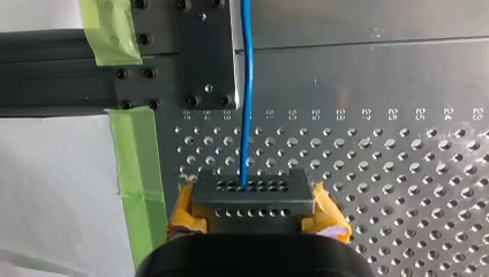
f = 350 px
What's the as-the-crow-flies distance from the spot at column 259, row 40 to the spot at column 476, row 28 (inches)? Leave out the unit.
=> 6.3
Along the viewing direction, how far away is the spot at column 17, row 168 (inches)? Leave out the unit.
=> 16.0
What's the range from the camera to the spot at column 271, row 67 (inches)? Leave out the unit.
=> 11.6
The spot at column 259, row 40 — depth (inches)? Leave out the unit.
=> 11.4
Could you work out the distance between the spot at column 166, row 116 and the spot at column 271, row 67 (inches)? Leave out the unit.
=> 4.4
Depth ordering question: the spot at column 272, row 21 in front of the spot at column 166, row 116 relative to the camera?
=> yes
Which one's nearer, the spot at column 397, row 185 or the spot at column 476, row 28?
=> spot at column 476, row 28
